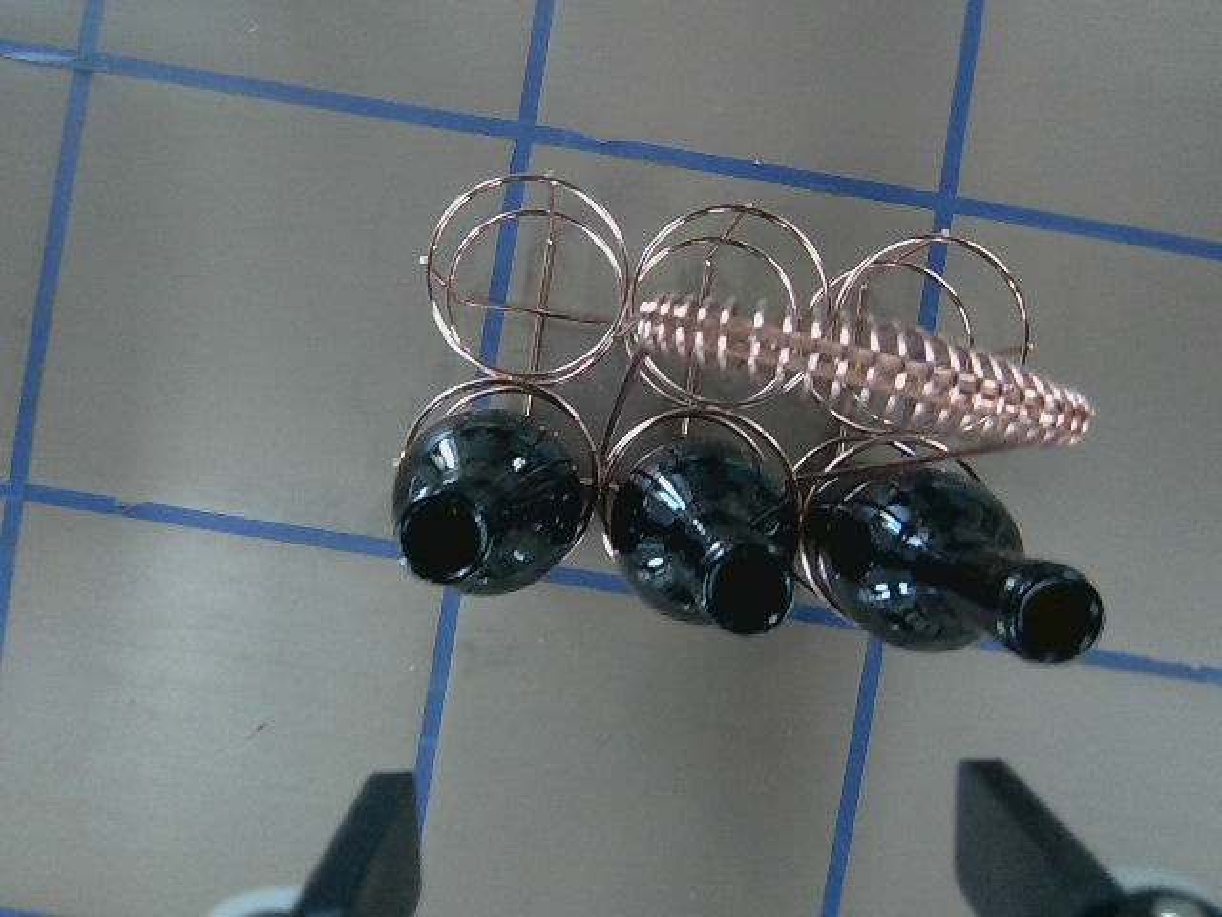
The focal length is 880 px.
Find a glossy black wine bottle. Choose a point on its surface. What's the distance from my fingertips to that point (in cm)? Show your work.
Where the fingertips would meet: at (682, 784), depth ≈ 16.0 cm
Glossy black wine bottle: at (489, 491), depth ≈ 25.0 cm
Ahead = object depth - fingertip depth = 25.0 - 16.0 = 9.0 cm
Right of the fingertips ≈ -4.8 cm
Down from the fingertips ≈ -4.9 cm
Straight-line distance = √(ahead² + right² + down²) = √(9.0² + (-4.8)² + (-4.9)²) = 11.3 cm
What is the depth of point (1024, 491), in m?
0.496
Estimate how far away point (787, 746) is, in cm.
49.4
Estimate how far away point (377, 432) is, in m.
0.486
